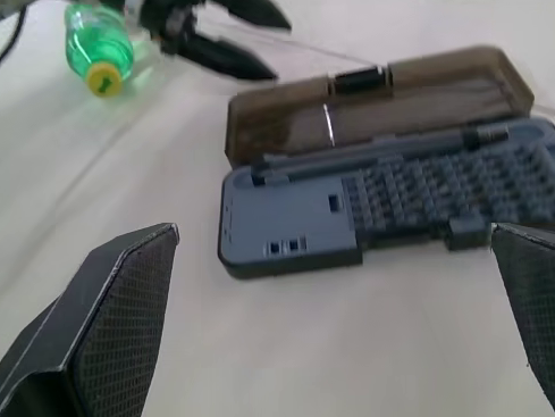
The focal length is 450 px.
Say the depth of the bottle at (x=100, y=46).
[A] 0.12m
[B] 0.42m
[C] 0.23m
[B] 0.42m
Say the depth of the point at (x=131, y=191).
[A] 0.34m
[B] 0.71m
[A] 0.34m
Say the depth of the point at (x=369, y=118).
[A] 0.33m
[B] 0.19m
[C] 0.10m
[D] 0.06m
[A] 0.33m
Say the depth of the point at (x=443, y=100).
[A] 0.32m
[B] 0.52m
[A] 0.32m
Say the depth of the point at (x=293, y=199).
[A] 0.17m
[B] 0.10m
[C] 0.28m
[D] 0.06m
[C] 0.28m
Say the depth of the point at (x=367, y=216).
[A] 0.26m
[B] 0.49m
[A] 0.26m
